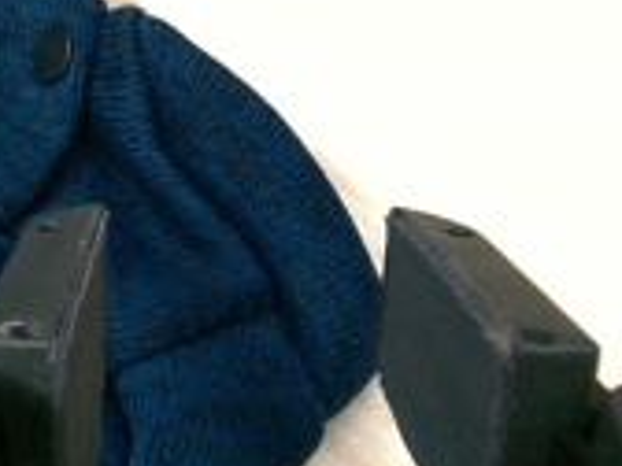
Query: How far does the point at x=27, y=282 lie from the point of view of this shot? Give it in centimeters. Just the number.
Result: 7.6
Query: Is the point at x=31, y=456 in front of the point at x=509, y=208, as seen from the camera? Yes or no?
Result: Yes
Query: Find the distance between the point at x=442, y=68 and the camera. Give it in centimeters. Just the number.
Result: 20.6
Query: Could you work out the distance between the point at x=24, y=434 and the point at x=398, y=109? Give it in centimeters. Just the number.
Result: 14.9
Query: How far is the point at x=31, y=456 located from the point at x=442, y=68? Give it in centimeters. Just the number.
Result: 16.1
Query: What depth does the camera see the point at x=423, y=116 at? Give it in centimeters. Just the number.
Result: 20.0
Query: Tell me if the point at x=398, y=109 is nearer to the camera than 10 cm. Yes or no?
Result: No
